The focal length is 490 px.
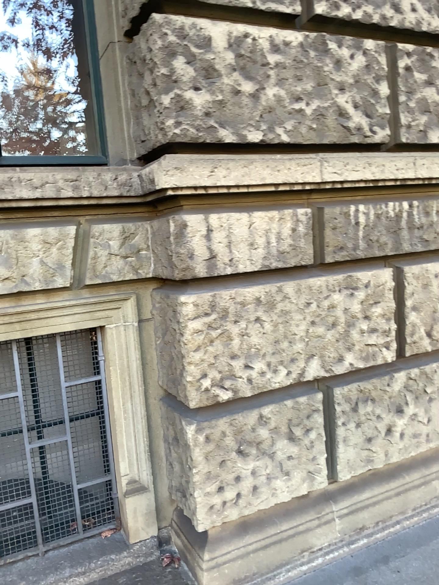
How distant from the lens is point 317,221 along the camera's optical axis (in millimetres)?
2100

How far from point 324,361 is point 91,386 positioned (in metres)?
1.07

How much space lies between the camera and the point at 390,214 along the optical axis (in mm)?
2287

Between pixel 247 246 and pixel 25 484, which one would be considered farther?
pixel 25 484

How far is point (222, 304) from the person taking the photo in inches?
75.5

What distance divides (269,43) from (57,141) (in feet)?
3.46

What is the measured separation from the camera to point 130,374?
85.0 inches

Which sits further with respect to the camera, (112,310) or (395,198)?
(395,198)

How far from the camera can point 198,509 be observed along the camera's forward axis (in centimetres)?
196

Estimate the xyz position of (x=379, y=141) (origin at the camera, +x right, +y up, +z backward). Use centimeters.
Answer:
(73, 66, -221)

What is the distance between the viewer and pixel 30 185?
184cm

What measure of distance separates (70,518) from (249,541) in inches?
32.3

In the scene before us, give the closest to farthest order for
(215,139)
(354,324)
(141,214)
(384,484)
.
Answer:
(215,139), (141,214), (354,324), (384,484)

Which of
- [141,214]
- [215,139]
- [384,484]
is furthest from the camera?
[384,484]

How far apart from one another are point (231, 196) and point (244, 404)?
2.88 feet

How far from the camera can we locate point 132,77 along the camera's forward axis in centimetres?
189

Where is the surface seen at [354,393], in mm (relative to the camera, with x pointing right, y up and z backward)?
(636, -501, -2273)

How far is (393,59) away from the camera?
7.29ft

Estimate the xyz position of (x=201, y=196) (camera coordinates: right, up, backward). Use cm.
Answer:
(-7, 36, -198)

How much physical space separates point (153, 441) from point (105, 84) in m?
1.62

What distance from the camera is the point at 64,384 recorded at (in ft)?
7.18

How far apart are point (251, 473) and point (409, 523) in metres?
0.95
